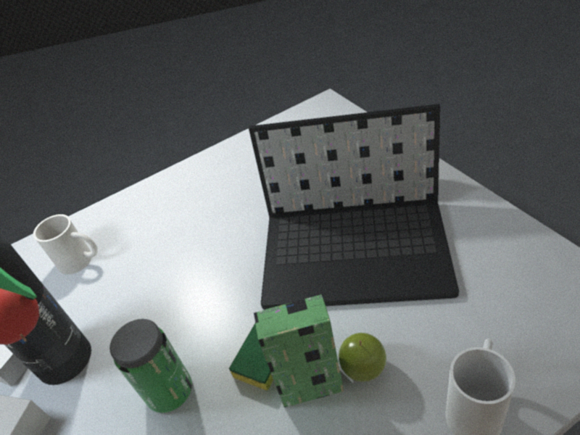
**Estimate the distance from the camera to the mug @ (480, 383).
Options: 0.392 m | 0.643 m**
0.643 m

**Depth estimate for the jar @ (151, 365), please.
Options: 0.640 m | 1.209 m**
0.640 m

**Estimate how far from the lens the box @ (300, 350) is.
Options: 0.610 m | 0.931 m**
0.610 m

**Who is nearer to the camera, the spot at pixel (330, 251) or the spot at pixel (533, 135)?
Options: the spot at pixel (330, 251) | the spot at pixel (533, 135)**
the spot at pixel (330, 251)

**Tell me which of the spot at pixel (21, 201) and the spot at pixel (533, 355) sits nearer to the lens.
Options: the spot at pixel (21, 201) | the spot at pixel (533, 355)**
the spot at pixel (533, 355)

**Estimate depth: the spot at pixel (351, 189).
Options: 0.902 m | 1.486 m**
0.902 m

